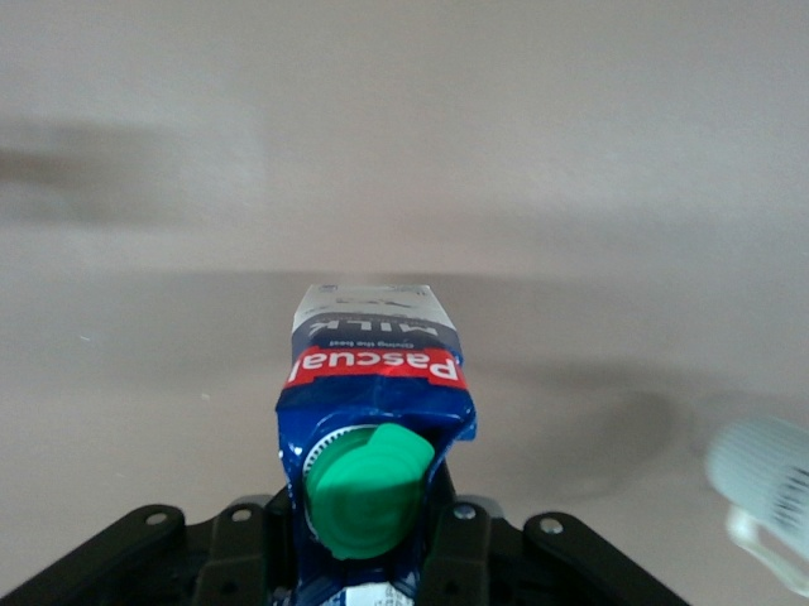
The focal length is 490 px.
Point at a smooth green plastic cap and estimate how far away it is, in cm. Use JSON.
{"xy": [363, 480], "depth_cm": 11.4}
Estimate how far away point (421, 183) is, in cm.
38.7
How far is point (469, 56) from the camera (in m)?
0.369
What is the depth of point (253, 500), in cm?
11.1
